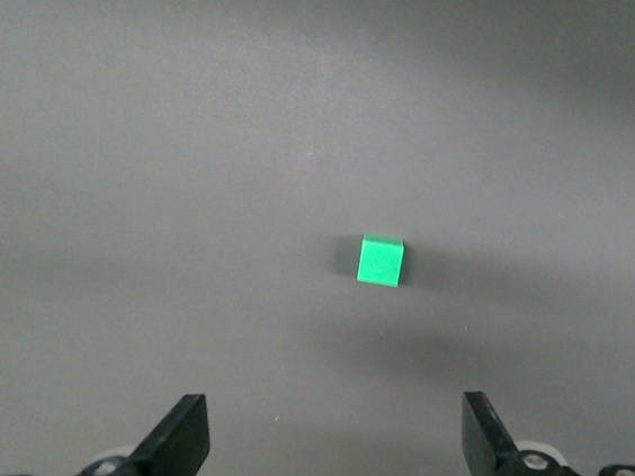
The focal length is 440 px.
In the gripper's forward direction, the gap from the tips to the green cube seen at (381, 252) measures 21.1 centimetres.
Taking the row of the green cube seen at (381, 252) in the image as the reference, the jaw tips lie below it.
